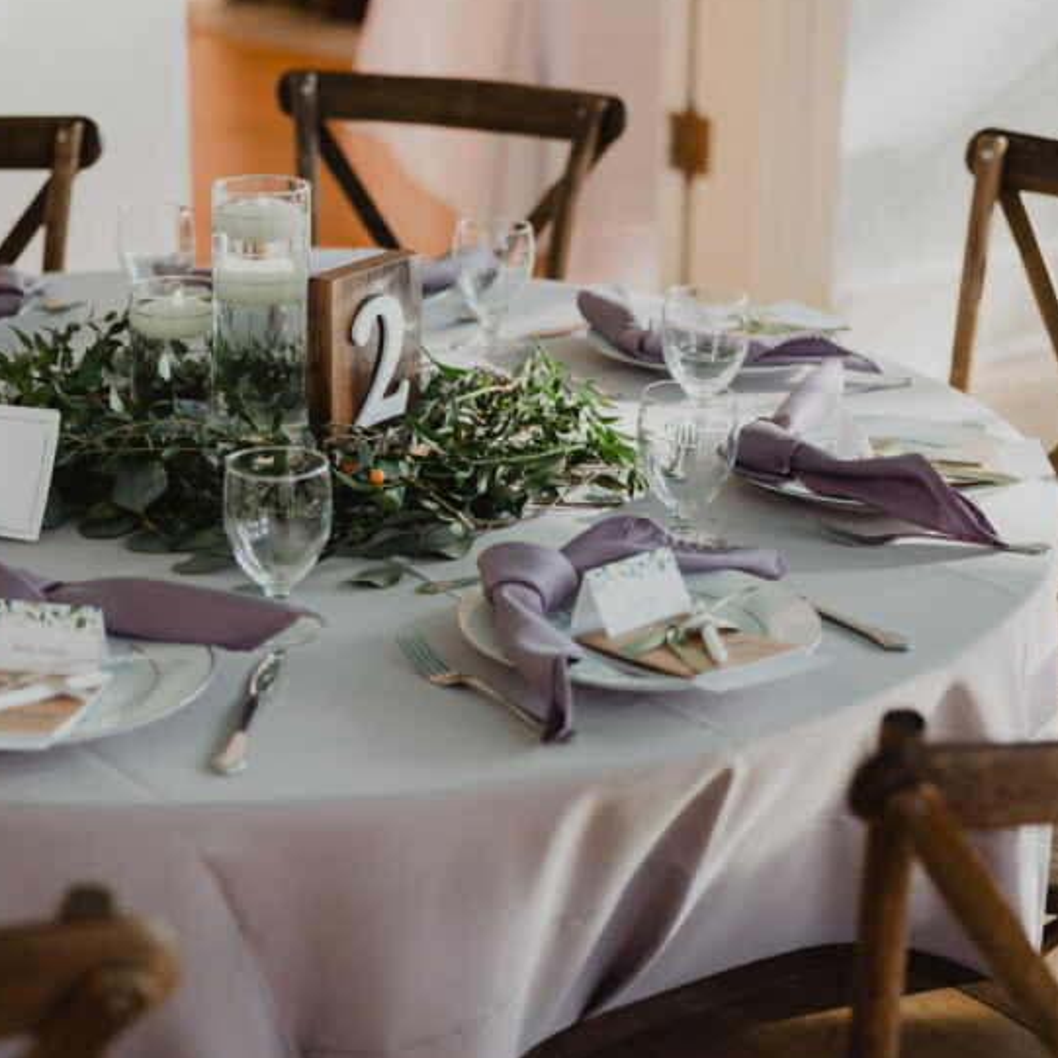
Checking: how far is the white dinner plate at column 102, row 718 from the eucalyptus garland at column 378, row 470 (metres)?
0.40 m
What depth would a depth sensor at the camera report for the white dinner plate at column 102, row 718 (metres)?
2.13 m
Can you tell how far the eucalyptus garland is from the camera (metres)?
2.43 m
